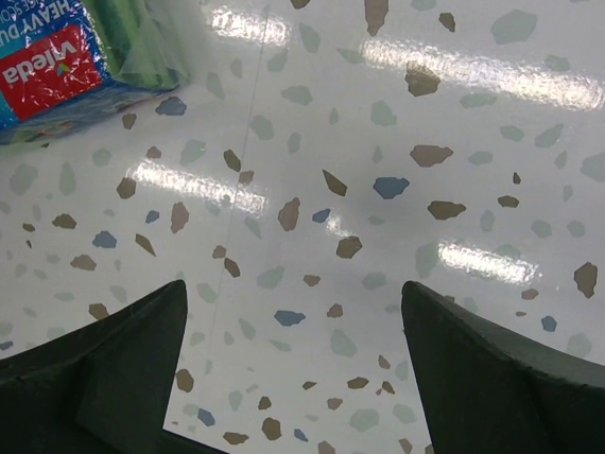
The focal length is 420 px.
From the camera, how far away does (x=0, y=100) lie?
19.5 centimetres

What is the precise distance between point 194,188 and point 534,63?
19.3cm

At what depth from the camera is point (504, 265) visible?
0.746 feet

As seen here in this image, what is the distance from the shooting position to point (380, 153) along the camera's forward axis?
0.746 feet

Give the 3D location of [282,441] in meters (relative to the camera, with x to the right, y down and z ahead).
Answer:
(-0.014, 0.151, 0.287)

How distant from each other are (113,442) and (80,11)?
17.4 centimetres

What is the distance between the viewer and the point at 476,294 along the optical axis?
0.234 m

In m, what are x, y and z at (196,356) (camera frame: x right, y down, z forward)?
(-0.073, 0.090, 0.285)

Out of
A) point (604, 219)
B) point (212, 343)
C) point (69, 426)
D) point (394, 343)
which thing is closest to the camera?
point (69, 426)

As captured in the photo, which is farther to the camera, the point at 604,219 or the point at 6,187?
the point at 6,187

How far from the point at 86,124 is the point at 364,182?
6.94 inches

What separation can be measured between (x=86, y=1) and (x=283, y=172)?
0.399 ft

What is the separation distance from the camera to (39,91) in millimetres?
191

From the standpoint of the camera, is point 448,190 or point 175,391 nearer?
point 448,190

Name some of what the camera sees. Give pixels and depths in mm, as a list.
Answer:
- pack [34,54]: 186 mm

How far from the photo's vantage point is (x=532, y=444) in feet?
0.218

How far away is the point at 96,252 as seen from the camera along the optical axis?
0.282 m

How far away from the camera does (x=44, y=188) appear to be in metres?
0.279
